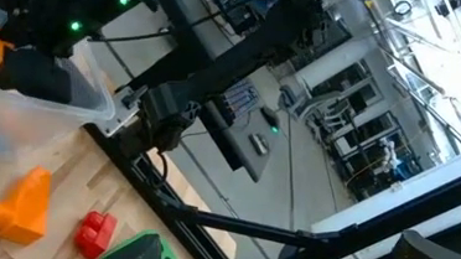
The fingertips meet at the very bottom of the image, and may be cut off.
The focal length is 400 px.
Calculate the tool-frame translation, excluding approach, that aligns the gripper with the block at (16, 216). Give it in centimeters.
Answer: You'd move 25.4 cm to the left and 13.2 cm down.
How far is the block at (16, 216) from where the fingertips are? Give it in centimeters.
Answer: 41.4 cm from the fingertips.
